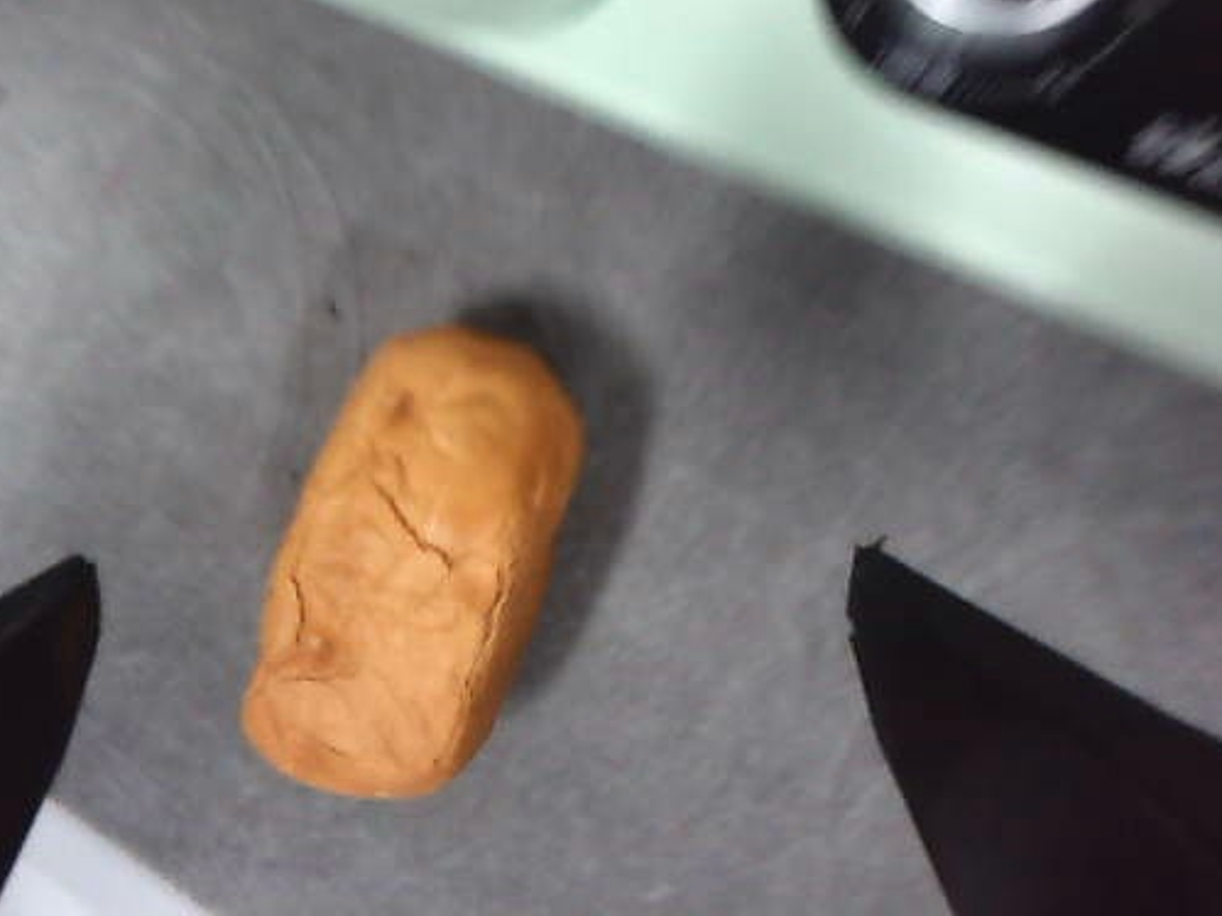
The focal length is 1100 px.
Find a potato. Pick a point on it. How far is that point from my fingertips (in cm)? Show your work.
Where the fingertips would meet: at (481, 590), depth ≈ 12.3 cm
Potato: at (417, 564), depth ≈ 19.6 cm
Ahead = object depth - fingertip depth = 19.6 - 12.3 = 7.3 cm
Right of the fingertips ≈ -1.1 cm
Down from the fingertips ≈ 1.3 cm
Straight-line distance = √(ahead² + right² + down²) = √(7.3² + (-1.1)² + 1.3²) = 7.5 cm
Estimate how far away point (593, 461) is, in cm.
23.5
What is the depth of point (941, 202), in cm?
16.5
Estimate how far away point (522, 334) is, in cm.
24.0
